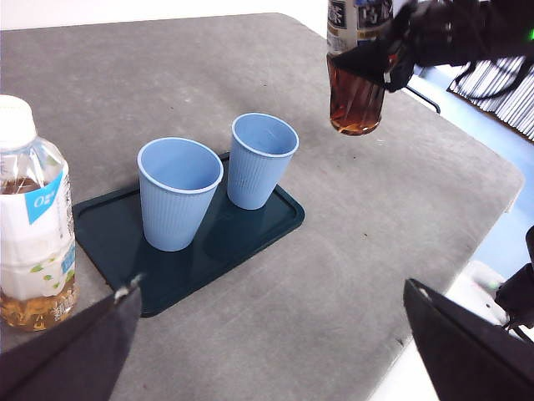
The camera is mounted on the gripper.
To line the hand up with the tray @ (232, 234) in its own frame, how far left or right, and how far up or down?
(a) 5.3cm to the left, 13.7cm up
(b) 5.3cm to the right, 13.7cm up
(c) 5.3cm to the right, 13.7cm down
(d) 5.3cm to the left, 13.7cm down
d
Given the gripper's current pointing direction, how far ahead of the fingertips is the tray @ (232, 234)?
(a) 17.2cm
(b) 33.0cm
b
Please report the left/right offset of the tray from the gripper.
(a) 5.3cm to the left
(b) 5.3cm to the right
a
